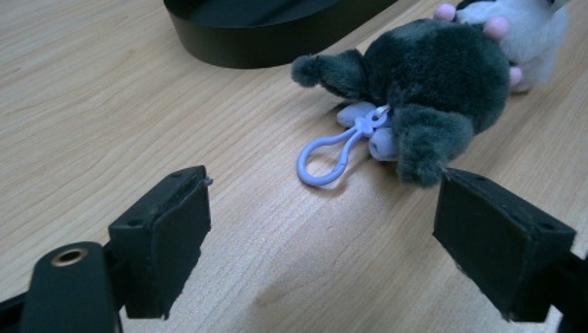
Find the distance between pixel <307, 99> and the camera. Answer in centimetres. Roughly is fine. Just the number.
19

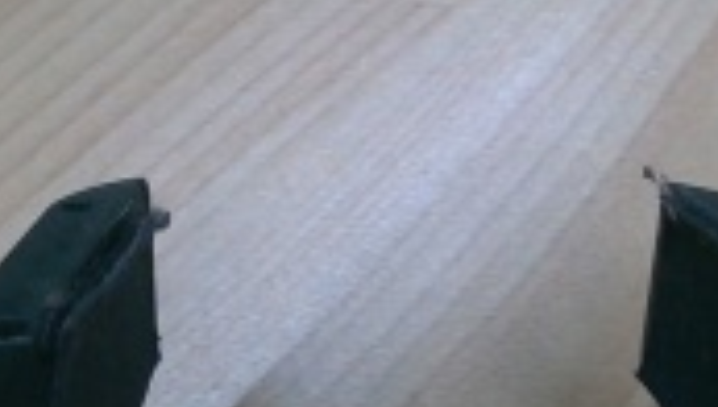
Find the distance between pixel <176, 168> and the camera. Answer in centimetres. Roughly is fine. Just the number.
14

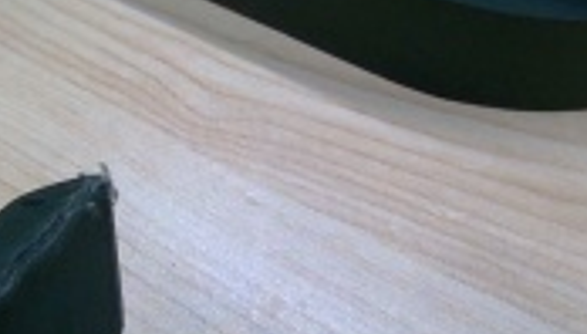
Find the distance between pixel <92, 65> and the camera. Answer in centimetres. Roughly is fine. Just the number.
19

